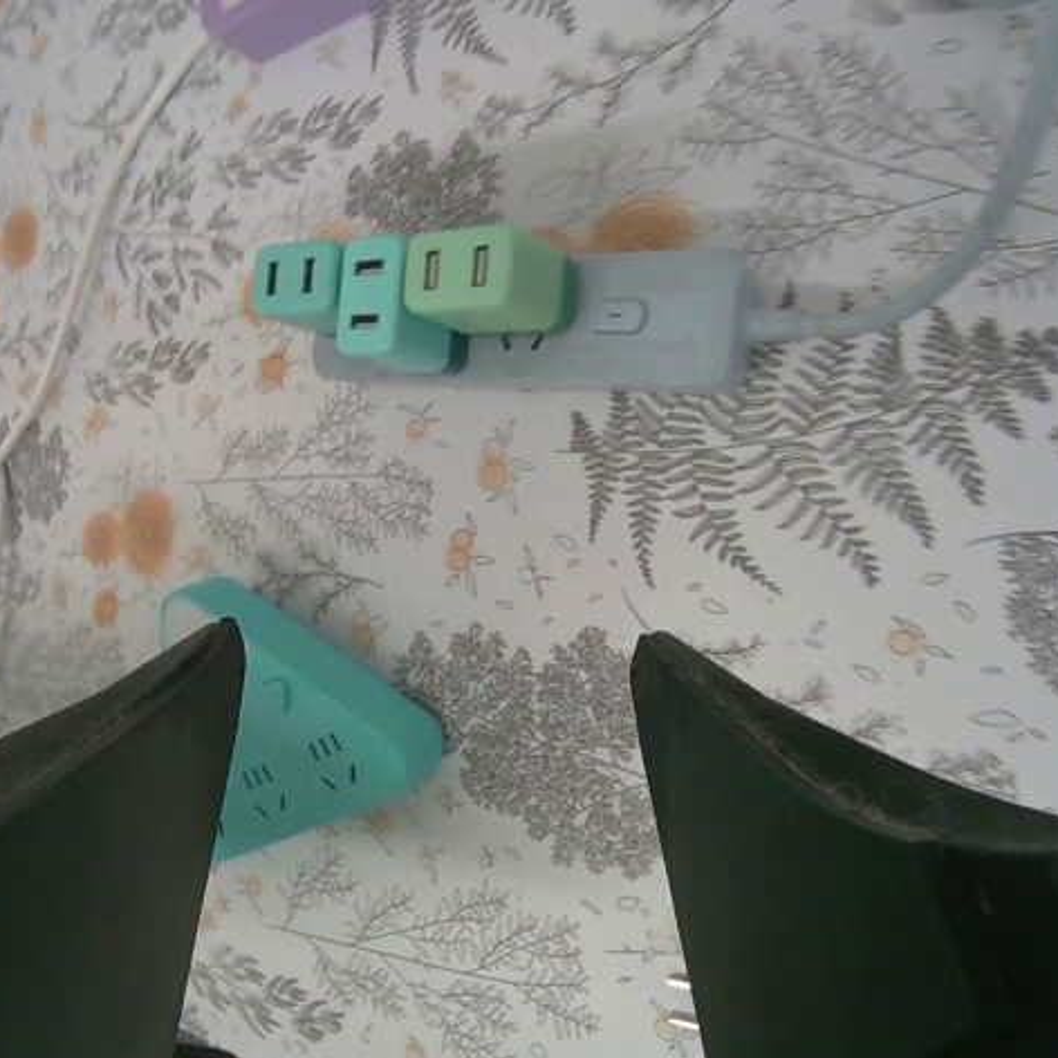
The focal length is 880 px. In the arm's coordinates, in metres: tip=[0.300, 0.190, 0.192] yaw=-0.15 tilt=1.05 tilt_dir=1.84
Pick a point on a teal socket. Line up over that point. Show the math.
Teal socket: pixel (297, 752)
Spot straight below the gripper: (751, 612)
Error right in the image ≈ -0.172 m
Error up in the image ≈ -0.060 m
Image right, in the arm's axes = (cos(yaw), sin(yaw)) = (cos(-0.15), sin(-0.15)) = (0.989, -0.149)
Image up, in the arm's axes = (-sin(yaw), cos(yaw)) = (0.149, 0.989)
Move = error right * image right + error up * image up = -0.172 * (0.989, -0.149) + (-0.060) * (0.149, 0.989) = (-0.179, -0.034) m
Goal = tip + move = (0.300, 0.190) + (-0.179, -0.034) = (0.121, 0.156) m
Length of the move = sqrt((-0.179)^2 + (-0.034)^2) = 0.182 m
Already lined up (within 0.02 m)? 0.182 >= 0.02, so no
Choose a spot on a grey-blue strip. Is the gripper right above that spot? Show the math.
Grey-blue strip: pixel (666, 326)
Spot straight below the gripper: (751, 612)
Error right in the image ≈ -0.017 m
Error up in the image ≈ 0.092 m
Image right, in the arm's axes = (cos(yaw), sin(yaw)) = (cos(-0.15), sin(-0.15)) = (0.989, -0.149)
Image up, in the arm's axes = (-sin(yaw), cos(yaw)) = (0.149, 0.989)
Move = error right * image right + error up * image up = -0.017 * (0.989, -0.149) + 0.092 * (0.149, 0.989) = (-0.003, 0.094) m
Goal = tip + move = (0.300, 0.190) + (-0.003, 0.094) = (0.297, 0.284) m
Length of the move = sqrt((-0.003)^2 + 0.094^2) = 0.094 m
Lined up (within 0.02 m)? 0.094 >= 0.02, so no
